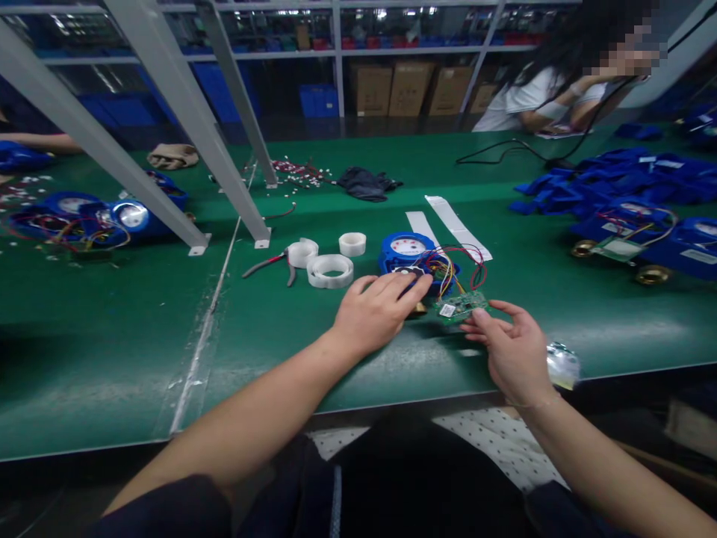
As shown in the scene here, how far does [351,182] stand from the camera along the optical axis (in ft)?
2.183

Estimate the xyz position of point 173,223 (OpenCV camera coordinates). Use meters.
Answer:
(-0.351, -0.114, 0.433)

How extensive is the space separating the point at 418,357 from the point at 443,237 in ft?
1.151

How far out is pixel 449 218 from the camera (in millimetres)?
590

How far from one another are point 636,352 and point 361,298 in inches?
16.77

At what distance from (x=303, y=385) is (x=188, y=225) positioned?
17.87 inches

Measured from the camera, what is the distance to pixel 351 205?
635mm

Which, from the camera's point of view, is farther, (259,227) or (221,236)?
(221,236)

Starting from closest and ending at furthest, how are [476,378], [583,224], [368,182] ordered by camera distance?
[476,378], [583,224], [368,182]

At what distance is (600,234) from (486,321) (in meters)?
0.392

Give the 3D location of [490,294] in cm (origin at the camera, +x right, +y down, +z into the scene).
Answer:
(24.3, 6.4, 43.2)

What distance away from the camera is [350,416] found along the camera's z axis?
404 millimetres

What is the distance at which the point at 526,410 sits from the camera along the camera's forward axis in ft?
0.862

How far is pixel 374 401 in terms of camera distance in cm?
29.3

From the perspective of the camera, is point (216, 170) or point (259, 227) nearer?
point (216, 170)

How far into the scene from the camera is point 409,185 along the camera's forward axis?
0.706 meters

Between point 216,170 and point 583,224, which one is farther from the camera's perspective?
point 583,224

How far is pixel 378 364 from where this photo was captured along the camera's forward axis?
1.075ft

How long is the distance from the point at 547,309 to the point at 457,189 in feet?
1.654

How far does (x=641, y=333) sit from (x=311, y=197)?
0.762 metres

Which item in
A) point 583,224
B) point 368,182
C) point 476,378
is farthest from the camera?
point 368,182

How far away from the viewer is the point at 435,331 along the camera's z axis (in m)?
0.388

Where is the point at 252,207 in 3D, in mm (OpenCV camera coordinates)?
(-206, -158, 448)
